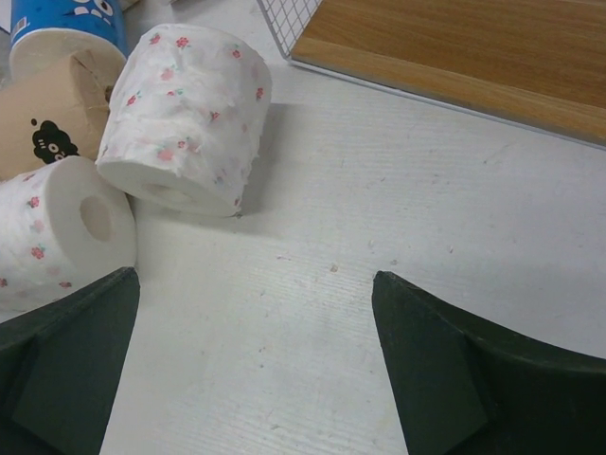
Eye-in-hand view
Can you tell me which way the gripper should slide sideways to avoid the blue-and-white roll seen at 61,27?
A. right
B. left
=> A
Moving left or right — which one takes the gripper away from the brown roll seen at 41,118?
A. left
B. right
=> B
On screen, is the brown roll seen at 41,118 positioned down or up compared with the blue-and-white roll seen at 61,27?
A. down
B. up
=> A
